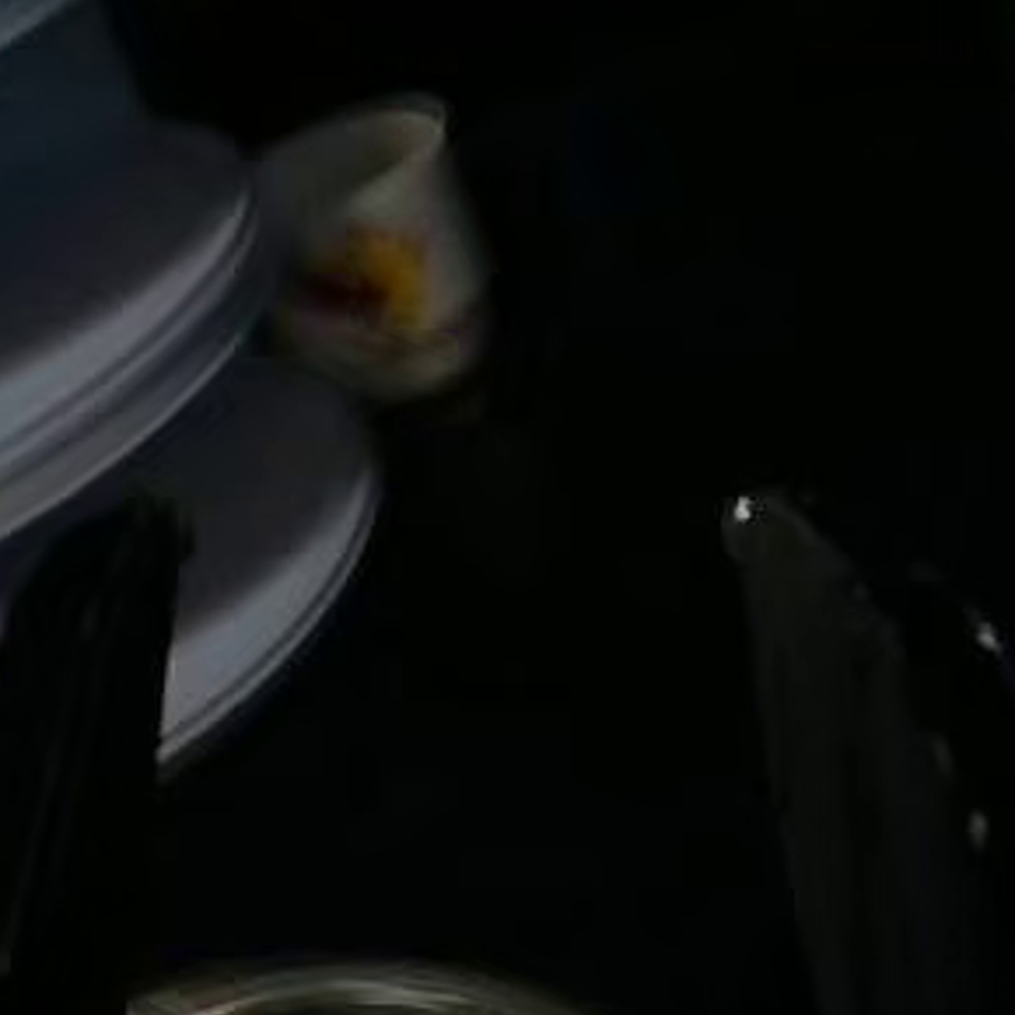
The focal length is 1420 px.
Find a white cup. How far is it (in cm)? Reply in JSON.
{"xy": [383, 306], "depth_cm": 49.3}
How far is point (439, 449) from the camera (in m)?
0.493
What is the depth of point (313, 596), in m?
0.416
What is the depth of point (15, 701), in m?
0.078
